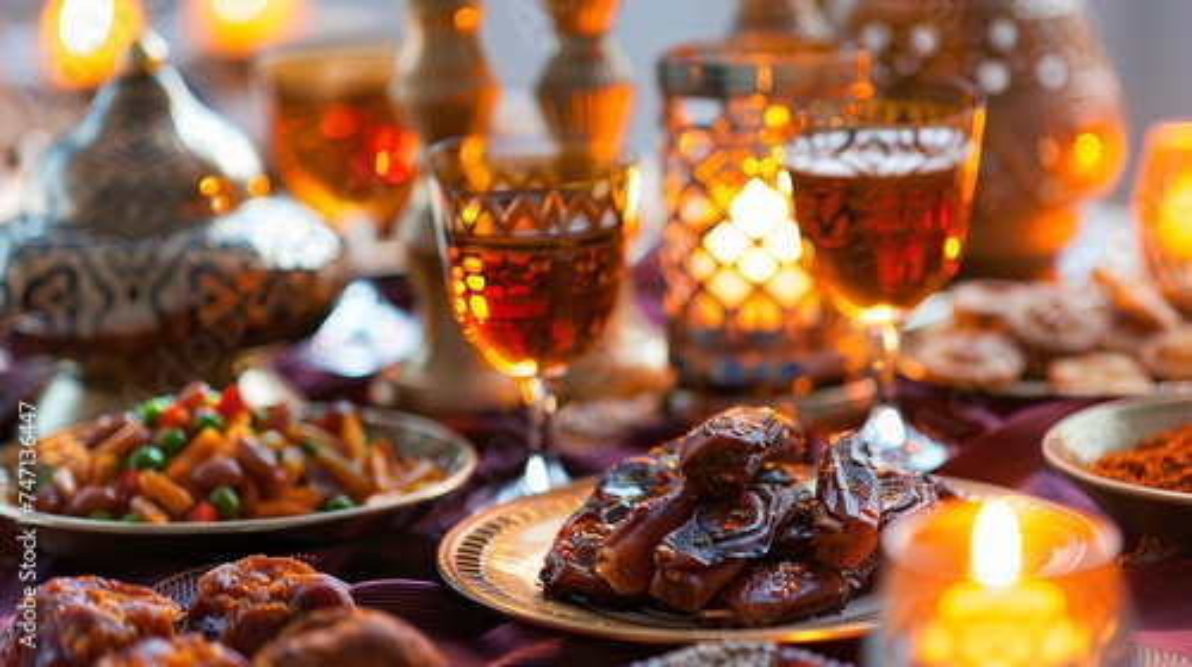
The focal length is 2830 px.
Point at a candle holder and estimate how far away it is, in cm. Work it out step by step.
Pixel: (740, 227)
Opposite edges: (735, 41), (749, 394)
Apparent span = √((749 − 735)² + (394 − 41)²) = 353 px
Actual span ≈ 14.4 cm
Distance from the camera = focal length × actual span ÷ apparent span = 2830 × 14.4 ÷ 353 = 115.4 cm
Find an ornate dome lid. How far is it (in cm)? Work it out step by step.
Pixel: (144, 156)
Opposite edges: (27, 189), (241, 132)
Apparent span = √((241 − 27)² + (189 − 132)²) = 221 px
Actual span ≈ 9.1 cm
Distance from the camera = focal length × actual span ÷ apparent span = 2830 × 9.1 ÷ 221 = 116.5 cm
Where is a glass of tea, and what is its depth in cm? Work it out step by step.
Pixel: (885, 222)
Opposite edges: (890, 89), (890, 465)
Apparent span = 465 − 89 = 376 px
Actual span ≈ 14.1 cm
Distance from the camera = focal length × actual span ÷ apparent span = 2830 × 14.1 ÷ 376 = 106.1 cm
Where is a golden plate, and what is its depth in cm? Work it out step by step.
Pixel: (520, 556)
Opposite edges: (439, 560), (1007, 494)
Apparent span = √((1007 − 439)² + (560 − 494)²) = 572 px
Actual span ≈ 19.3 cm
Distance from the camera = focal length × actual span ÷ apparent span = 2830 × 19.3 ÷ 572 = 95.5 cm
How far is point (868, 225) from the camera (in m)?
1.060
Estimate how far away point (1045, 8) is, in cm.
128.0
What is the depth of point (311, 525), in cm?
99.9
